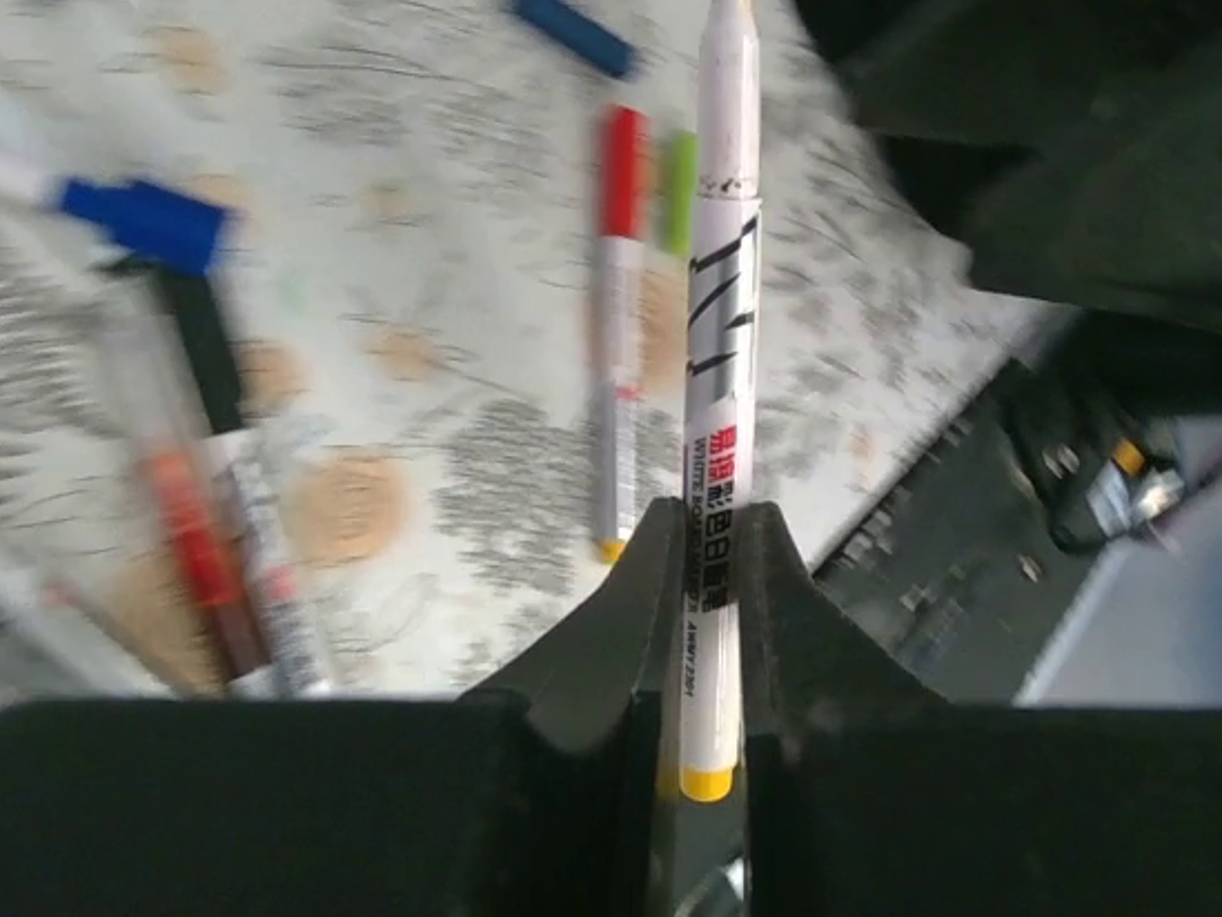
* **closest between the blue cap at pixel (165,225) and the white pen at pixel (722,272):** The white pen
